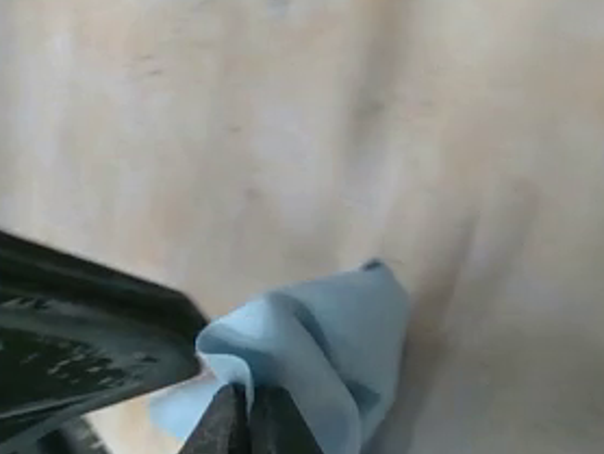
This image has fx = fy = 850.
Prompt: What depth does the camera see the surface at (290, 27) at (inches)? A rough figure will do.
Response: 8

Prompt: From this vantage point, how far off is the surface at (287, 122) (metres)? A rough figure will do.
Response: 0.20

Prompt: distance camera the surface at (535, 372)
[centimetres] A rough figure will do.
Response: 14

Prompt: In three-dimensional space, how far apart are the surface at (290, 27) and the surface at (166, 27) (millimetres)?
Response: 69

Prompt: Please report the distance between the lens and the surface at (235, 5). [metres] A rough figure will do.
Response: 0.22

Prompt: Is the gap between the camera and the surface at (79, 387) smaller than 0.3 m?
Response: yes

